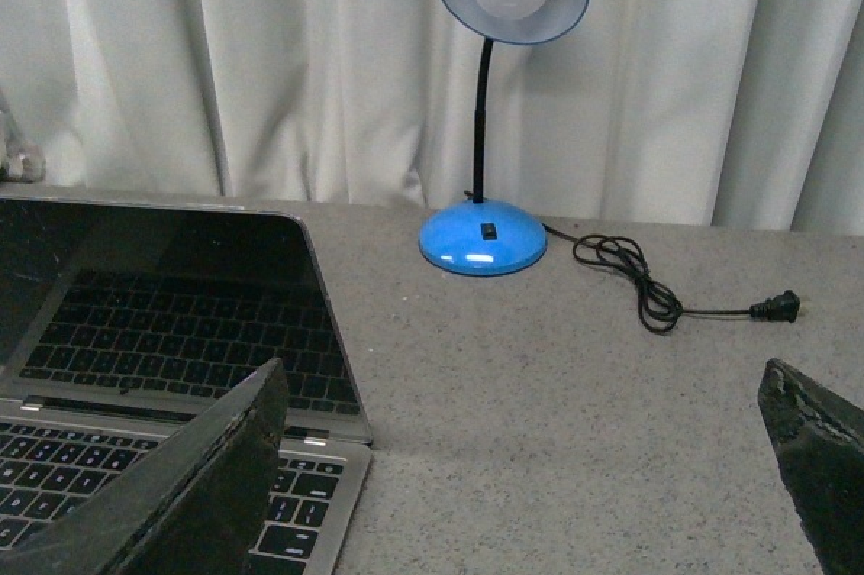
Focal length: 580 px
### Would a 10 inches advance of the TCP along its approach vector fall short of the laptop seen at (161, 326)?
No

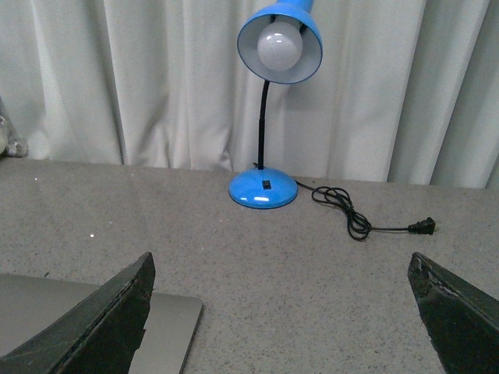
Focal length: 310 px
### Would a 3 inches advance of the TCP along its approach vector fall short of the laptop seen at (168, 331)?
Yes

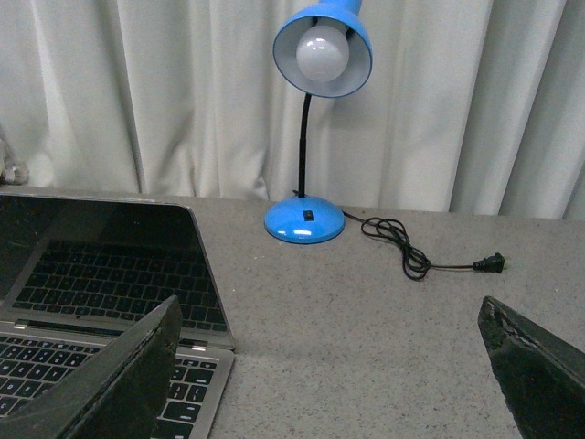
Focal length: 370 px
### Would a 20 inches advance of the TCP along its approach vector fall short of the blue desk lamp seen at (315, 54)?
No

